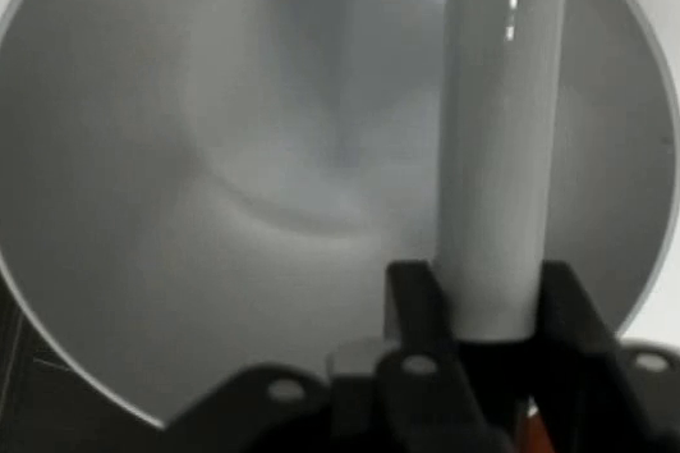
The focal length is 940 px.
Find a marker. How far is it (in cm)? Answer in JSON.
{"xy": [509, 47], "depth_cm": 14.6}
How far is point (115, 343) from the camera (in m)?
0.269
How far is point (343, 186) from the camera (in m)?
0.302
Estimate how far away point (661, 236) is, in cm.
23.5
